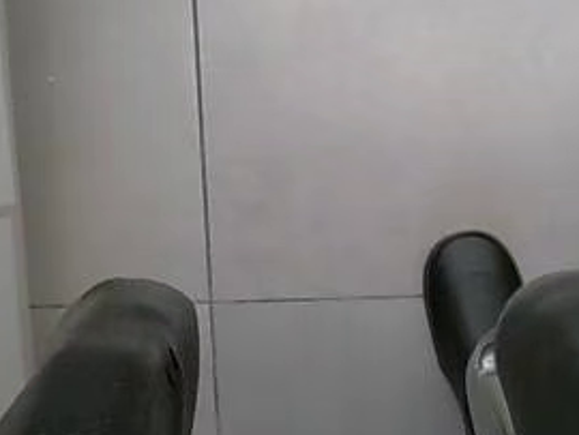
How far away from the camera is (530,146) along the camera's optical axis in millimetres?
624

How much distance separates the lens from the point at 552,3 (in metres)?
0.612

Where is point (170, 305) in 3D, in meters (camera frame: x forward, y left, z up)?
(0.101, 0.014, -0.010)

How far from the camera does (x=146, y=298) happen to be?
99 millimetres

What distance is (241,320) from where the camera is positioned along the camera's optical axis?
0.650 m

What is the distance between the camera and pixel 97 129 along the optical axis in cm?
64.7

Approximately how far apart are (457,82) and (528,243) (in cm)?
12.6

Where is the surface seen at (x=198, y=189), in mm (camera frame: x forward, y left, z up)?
(645, 67, 19)

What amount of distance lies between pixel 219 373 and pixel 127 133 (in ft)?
0.626

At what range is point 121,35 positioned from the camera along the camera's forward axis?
2.097ft

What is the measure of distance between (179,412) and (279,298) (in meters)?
0.561

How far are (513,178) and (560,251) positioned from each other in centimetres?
6.3

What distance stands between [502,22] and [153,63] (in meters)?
0.249

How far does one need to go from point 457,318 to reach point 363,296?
0.241ft

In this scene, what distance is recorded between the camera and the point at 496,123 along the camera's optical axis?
625 mm

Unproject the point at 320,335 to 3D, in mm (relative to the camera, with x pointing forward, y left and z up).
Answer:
(645, -23, -88)

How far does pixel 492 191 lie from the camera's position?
24.76 inches

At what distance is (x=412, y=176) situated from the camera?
0.633 metres
